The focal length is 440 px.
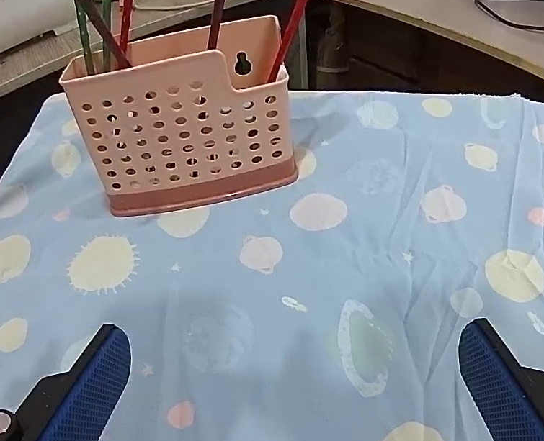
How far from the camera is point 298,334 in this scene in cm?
30.2

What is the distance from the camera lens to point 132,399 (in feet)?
0.906

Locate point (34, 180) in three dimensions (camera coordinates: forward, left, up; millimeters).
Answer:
(454, 269, 44)

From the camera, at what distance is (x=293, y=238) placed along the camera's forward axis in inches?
14.35

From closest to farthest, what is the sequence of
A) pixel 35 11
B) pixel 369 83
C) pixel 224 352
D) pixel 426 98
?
pixel 224 352
pixel 426 98
pixel 35 11
pixel 369 83

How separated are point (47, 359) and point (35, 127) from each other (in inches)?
14.25

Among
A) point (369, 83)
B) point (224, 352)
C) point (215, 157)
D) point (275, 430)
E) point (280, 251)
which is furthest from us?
point (369, 83)

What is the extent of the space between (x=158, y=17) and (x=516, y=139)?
0.585 meters

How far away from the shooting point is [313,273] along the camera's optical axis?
13.30 inches

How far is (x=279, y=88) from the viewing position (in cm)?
35.6

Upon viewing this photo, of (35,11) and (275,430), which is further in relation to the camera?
(35,11)

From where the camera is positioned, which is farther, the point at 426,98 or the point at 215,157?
the point at 426,98

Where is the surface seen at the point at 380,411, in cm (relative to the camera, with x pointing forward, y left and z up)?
(25.4, -6.6, -11.9)

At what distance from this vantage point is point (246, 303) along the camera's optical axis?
32.5cm

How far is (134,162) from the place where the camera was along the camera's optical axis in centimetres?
37.9

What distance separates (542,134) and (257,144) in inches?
11.86

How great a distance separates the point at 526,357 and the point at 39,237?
1.401ft

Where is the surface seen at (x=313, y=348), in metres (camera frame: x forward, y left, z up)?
(0.293, -0.027, -0.087)

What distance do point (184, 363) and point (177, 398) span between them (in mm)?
27

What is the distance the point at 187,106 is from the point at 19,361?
24.6cm

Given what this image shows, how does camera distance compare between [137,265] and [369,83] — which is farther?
[369,83]

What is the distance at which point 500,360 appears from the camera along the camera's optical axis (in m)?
0.089

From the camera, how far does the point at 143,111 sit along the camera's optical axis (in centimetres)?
34.2
